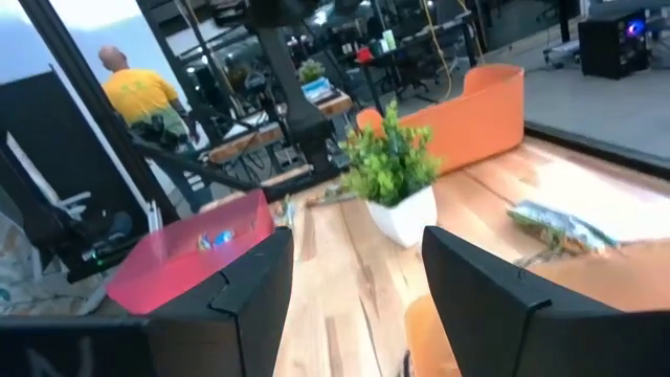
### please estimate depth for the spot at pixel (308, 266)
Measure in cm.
Close to 48 cm.

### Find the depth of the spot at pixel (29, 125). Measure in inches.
About 103 in from the camera.

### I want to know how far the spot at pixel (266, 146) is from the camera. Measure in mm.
Looks like 1756 mm.

